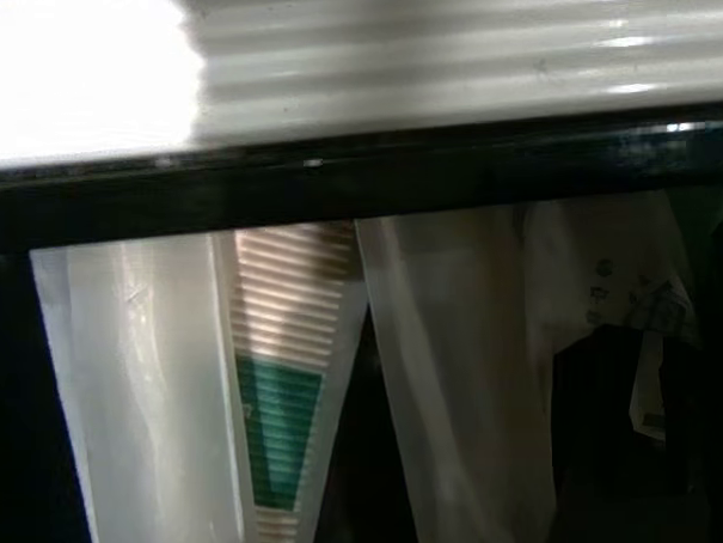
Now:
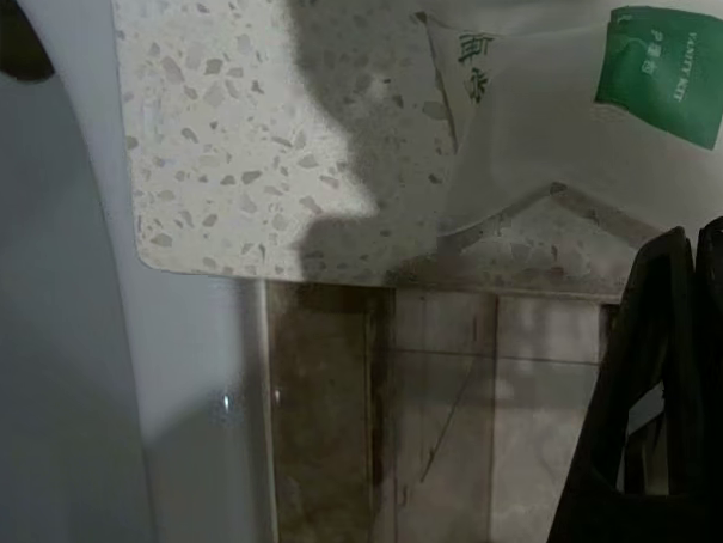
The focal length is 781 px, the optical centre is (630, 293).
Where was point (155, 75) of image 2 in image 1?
out of view
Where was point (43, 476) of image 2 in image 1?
out of view
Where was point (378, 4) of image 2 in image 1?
out of view
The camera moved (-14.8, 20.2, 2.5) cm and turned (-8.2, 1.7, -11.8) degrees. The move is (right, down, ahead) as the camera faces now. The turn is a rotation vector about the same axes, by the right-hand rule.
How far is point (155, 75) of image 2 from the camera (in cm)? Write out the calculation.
Match in image 1: out of view, so can't triangulate
Estimated depth ≈ 18.4 cm
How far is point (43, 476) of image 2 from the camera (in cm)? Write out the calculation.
Match in image 1: out of view, so can't triangulate
Estimated depth ≈ 96.3 cm
